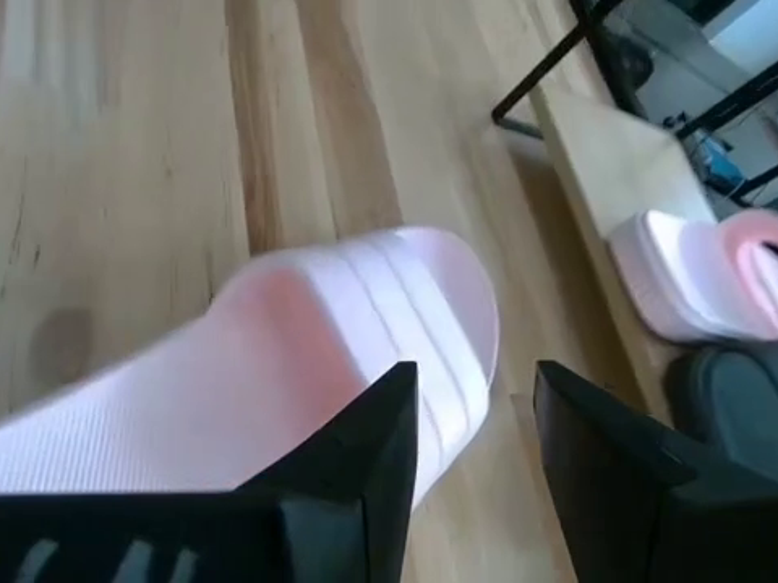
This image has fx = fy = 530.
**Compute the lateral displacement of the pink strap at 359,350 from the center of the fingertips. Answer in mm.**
From here, 34 millimetres to the left.

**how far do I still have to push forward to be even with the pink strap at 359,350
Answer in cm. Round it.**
Estimated 5 centimetres.

